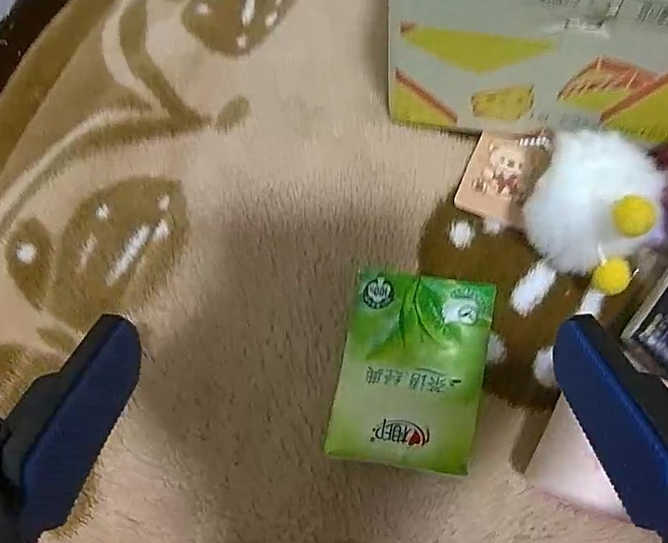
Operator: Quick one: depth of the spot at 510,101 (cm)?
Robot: Roughly 20 centimetres.
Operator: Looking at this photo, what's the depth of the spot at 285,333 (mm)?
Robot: Roughly 220 millimetres.
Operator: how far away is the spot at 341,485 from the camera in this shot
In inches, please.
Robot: Roughly 8 inches.
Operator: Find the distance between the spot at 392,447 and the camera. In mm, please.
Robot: Roughly 174 millimetres.
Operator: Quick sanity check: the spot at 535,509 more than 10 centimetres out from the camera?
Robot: Yes.
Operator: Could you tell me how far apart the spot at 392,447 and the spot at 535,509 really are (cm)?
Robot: Roughly 7 centimetres.
